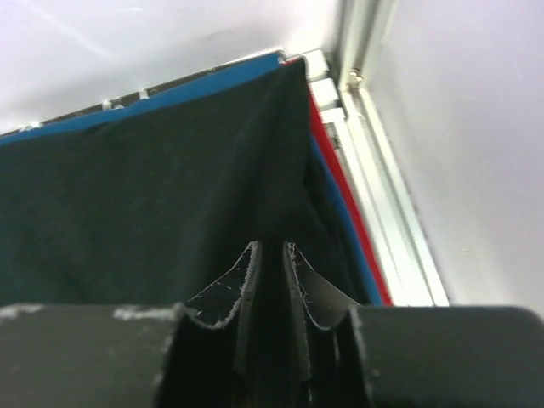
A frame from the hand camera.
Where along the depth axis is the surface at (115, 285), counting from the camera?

7.2 in.

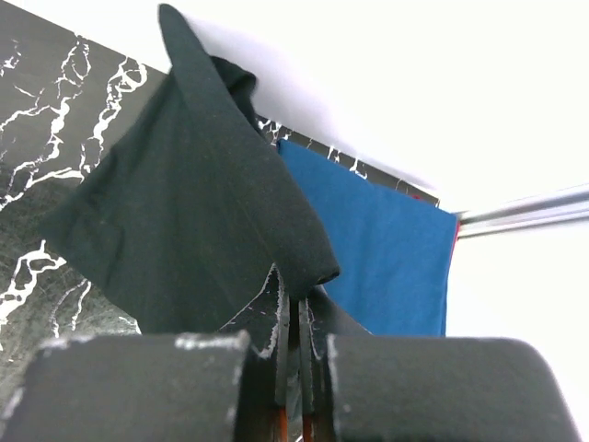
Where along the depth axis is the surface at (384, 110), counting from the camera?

12.5 in.

